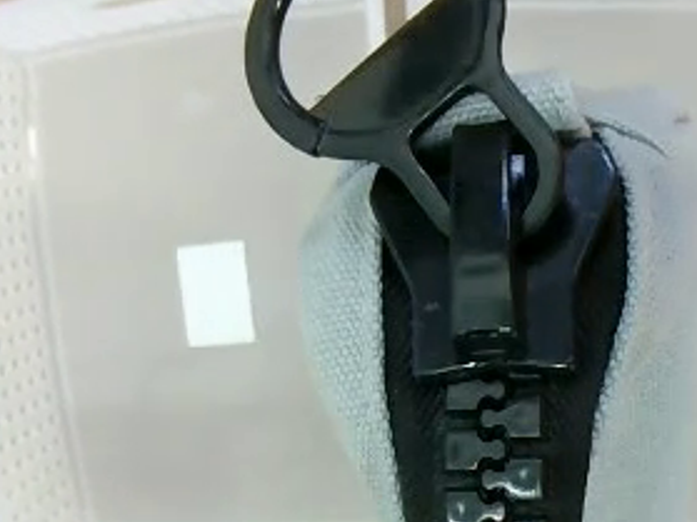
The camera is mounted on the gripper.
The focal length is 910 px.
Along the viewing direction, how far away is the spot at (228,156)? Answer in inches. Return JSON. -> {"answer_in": 17.3}
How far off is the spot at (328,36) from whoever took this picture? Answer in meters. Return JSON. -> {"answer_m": 0.424}
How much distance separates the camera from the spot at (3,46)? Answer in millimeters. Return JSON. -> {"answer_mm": 426}
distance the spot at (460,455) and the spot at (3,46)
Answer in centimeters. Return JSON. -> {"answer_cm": 39.5}
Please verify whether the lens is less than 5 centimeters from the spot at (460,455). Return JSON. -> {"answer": false}
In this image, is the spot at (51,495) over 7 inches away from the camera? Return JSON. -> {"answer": true}
